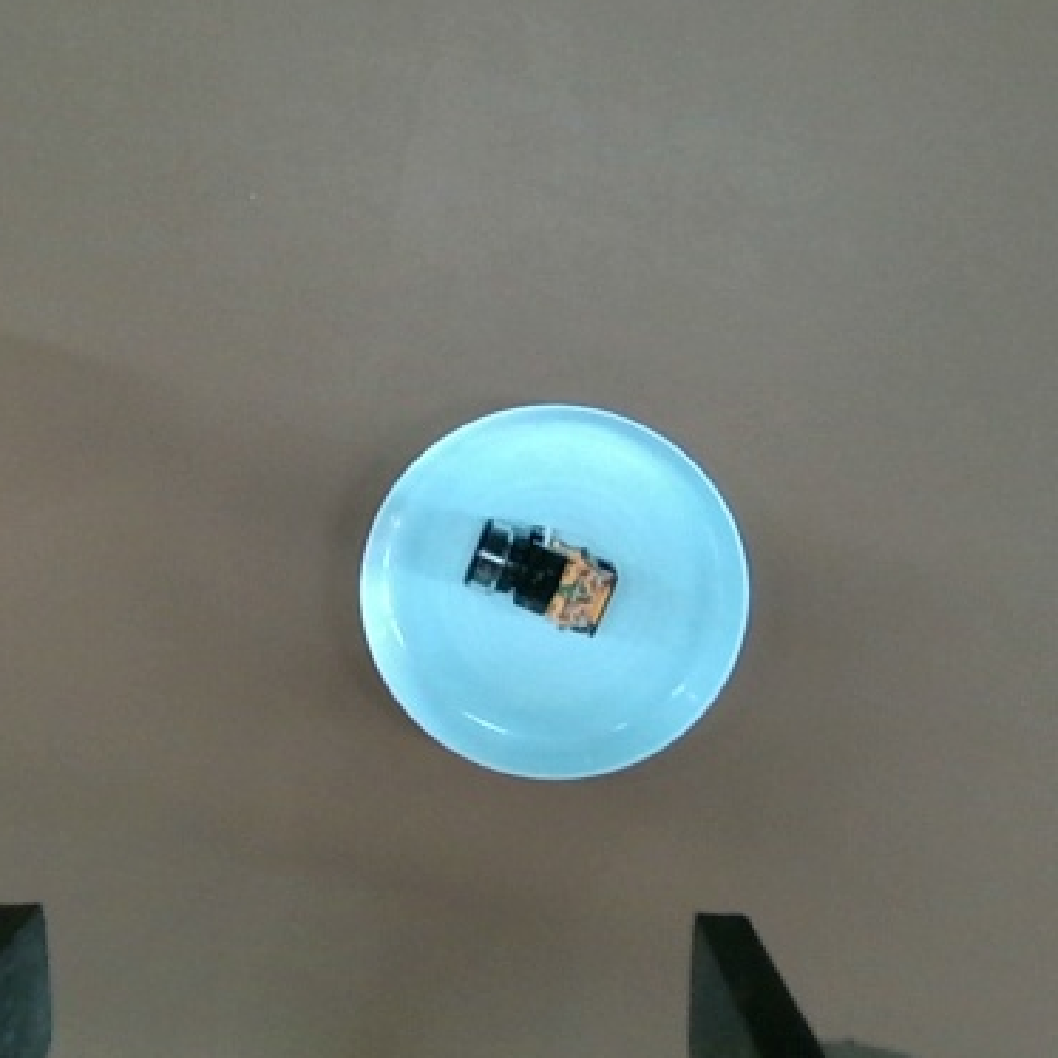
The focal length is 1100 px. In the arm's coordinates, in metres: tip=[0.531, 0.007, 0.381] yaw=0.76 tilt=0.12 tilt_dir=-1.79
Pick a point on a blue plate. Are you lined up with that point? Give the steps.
Blue plate: pixel (517, 693)
Spot straight below the gripper: (499, 523)
Offset right in the picture ≈ 0.009 m
Offset up in the picture ≈ -0.087 m
Picture right, in the arm's axes = (cos(yaw), sin(yaw)) = (cos(0.76), sin(0.76)) = (0.725, 0.689)
Picture up, in the arm's axes = (-sin(yaw), cos(yaw)) = (-0.689, 0.725)
Move = offset right × picture right + offset up × picture up = 0.009 × (0.725, 0.689) + (-0.087) × (-0.689, 0.725) = (0.066, -0.057) m
Goal = tip + move = (0.531, 0.007) + (0.066, -0.057) = (0.597, -0.050) m
Length of the move = √(0.066² + (-0.057)²) = 0.087 m
Lined up (within 0.02 m)? 0.087 ≥ 0.02, so no
